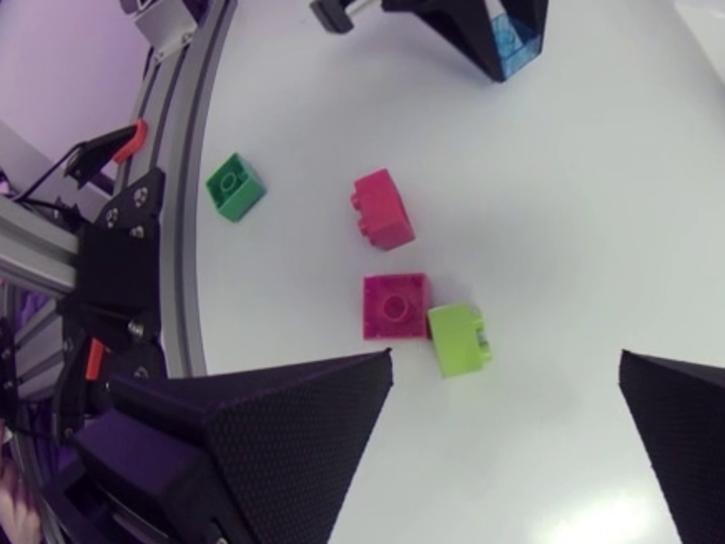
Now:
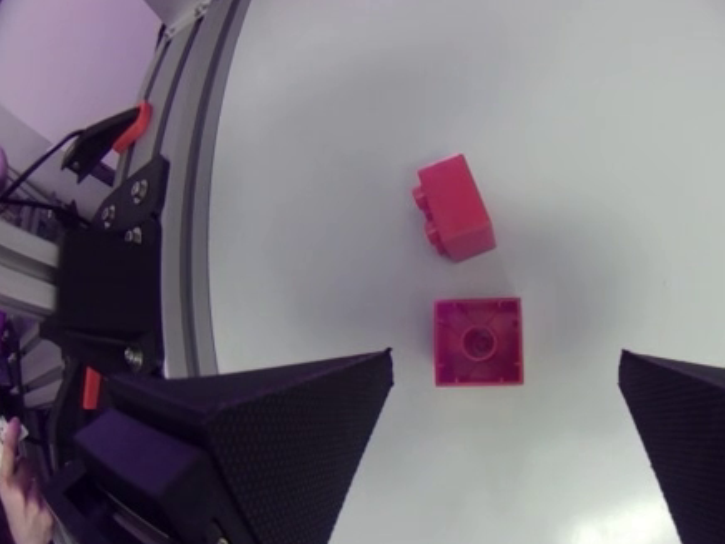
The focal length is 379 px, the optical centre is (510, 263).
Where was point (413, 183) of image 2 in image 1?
[351, 191]
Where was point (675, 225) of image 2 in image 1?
[563, 218]
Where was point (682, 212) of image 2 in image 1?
[570, 207]
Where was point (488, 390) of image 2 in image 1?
[407, 348]
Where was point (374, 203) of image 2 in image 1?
[326, 206]
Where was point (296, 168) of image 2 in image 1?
[267, 179]
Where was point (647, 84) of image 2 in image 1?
[551, 101]
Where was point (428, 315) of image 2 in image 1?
[359, 288]
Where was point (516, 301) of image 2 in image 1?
[422, 276]
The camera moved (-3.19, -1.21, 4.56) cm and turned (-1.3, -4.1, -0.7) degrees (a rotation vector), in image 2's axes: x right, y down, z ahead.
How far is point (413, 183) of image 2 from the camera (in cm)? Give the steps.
Match in image 1: (351, 191)
Lens distortion: too large to triangulate
Depth ≈ 17.3 cm
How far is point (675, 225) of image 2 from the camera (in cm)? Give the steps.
Match in image 1: (563, 218)
Lens distortion: too large to triangulate
Depth ≈ 16.5 cm
